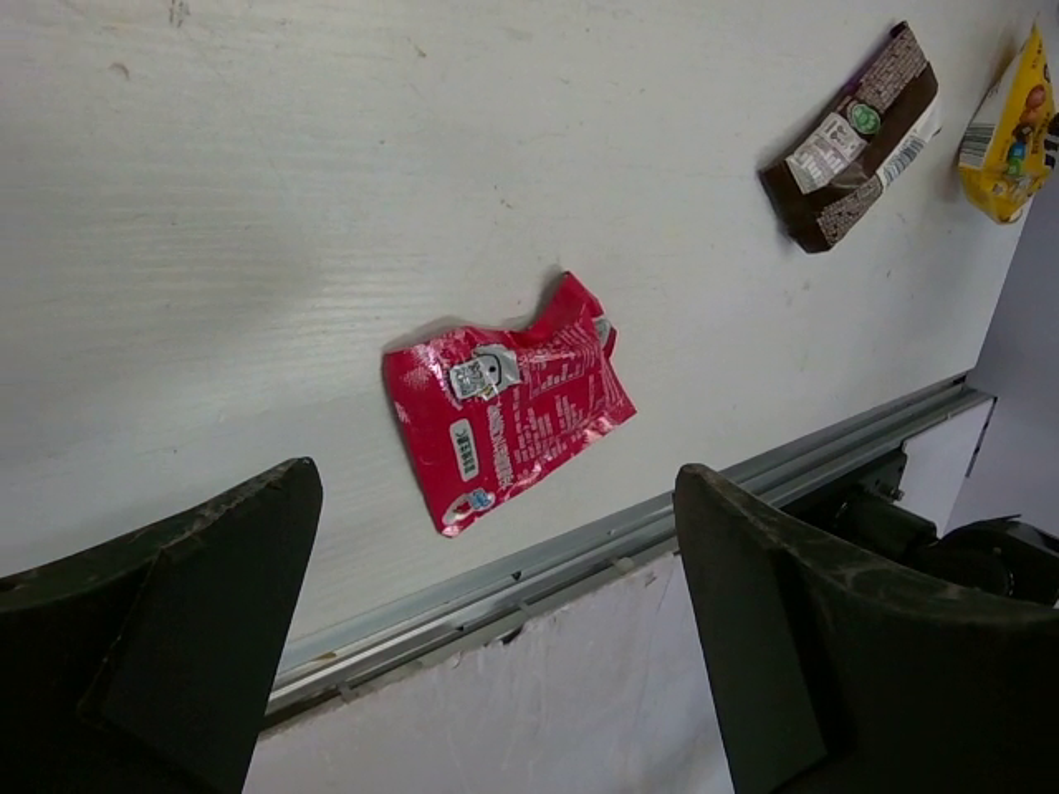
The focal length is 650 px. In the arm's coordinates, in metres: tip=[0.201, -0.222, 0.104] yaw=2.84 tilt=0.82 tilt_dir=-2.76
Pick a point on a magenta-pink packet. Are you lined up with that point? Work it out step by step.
Magenta-pink packet: pixel (505, 406)
Spot straight below the gripper: (331, 373)
Gap right in the picture ≈ 0.062 m
Gap up in the picture ≈ -0.025 m
Picture right, in the arm's axes = (cos(yaw), sin(yaw)) = (cos(2.84), sin(2.84)) = (-0.955, 0.297)
Picture up, in the arm's axes = (-sin(yaw), cos(yaw)) = (-0.297, -0.955)
Move = gap right × picture right + gap up × picture up = 0.062 × (-0.955, 0.297) + (-0.025) × (-0.297, -0.955) = (-0.052, 0.042) m
New position = tip + move = (0.201, -0.222) + (-0.052, 0.042) = (0.149, -0.180) m
Length of the move = √((-0.052)² + 0.042²) = 0.067 m
Lined up (within 0.02 m)? 0.067 ≥ 0.02, so no
